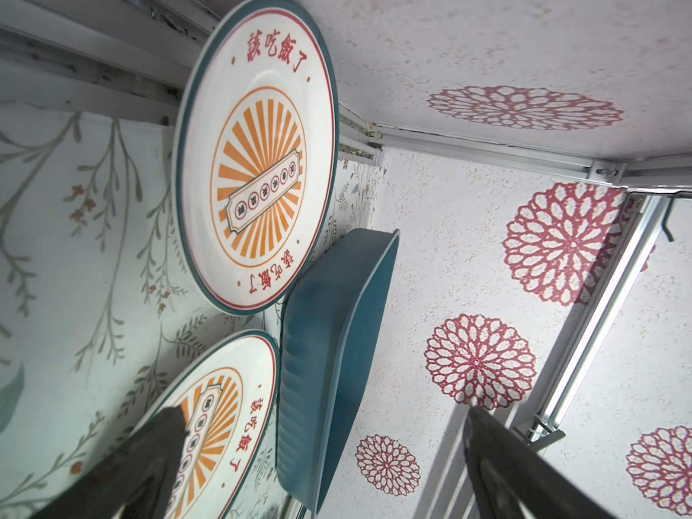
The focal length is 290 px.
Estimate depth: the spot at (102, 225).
Seen from the camera, the spot at (102, 225) lies at a depth of 10.7 centimetres.
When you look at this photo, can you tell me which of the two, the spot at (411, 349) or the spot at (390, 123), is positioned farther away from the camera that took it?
Of the spot at (411, 349) and the spot at (390, 123), the more remote from the camera is the spot at (411, 349).
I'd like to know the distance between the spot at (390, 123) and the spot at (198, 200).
The spot at (390, 123) and the spot at (198, 200) sit about 44.2 centimetres from each other.
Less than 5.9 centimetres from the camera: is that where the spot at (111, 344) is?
No.
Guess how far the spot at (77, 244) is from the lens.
From the viewpoint of this photo, the spot at (77, 244) is 10.1 centimetres away.
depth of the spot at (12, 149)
In this image, the depth of the spot at (12, 149) is roughly 7.8 centimetres.
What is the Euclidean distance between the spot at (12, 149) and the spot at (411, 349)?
Measured point to point, the spot at (12, 149) and the spot at (411, 349) are 70.0 centimetres apart.
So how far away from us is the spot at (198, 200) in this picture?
The spot at (198, 200) sits 14.1 centimetres from the camera.
